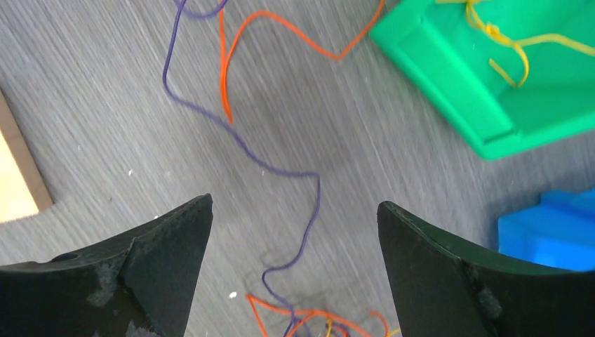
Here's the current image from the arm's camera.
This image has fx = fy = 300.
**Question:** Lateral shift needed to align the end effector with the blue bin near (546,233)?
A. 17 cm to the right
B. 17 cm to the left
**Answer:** A

